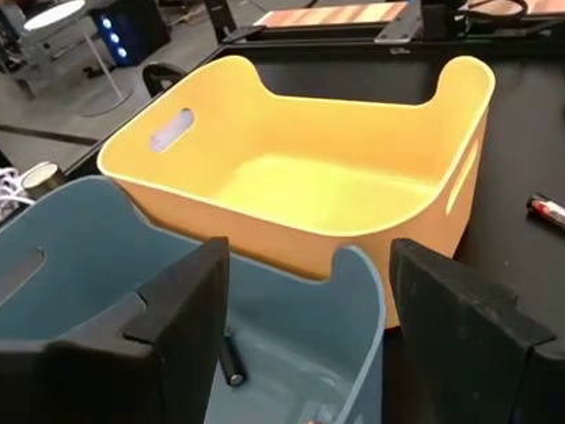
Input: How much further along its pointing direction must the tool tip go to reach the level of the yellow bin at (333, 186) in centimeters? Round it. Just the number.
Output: 30
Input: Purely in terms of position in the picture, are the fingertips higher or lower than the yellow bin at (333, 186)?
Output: lower
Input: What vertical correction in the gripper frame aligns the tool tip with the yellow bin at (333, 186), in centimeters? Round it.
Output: down by 9
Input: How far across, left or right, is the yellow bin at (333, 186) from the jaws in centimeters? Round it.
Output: right by 5
